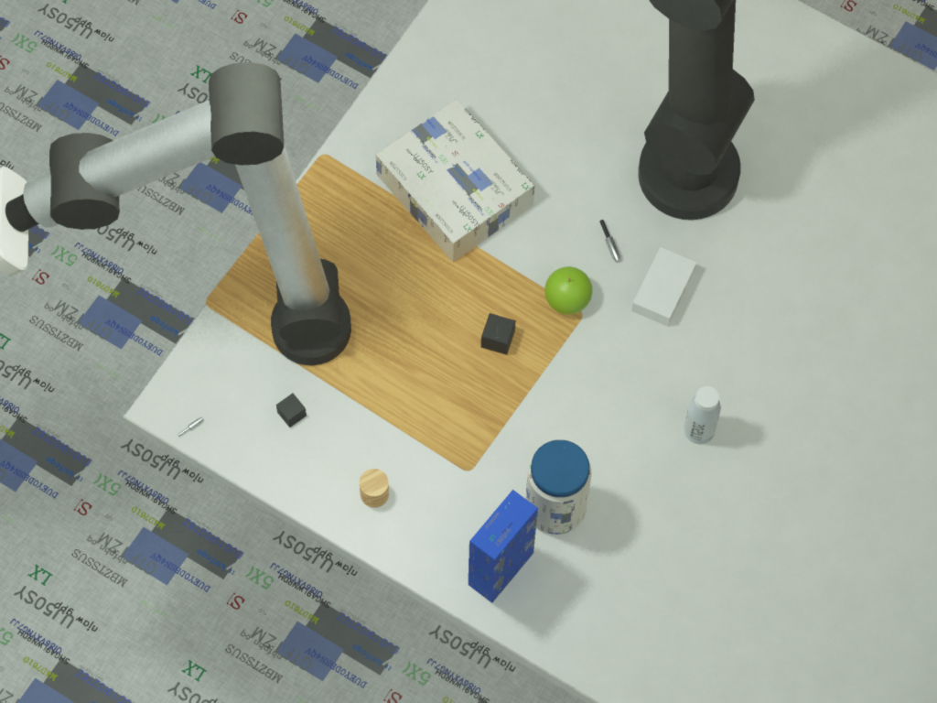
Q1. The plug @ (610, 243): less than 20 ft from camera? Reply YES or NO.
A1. YES

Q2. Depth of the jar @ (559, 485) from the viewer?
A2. 11.0 ft

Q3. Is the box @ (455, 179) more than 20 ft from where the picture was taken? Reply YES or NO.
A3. NO

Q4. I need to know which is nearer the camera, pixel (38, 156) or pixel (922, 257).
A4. Pixel (922, 257)

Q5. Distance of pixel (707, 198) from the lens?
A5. 12.0 ft

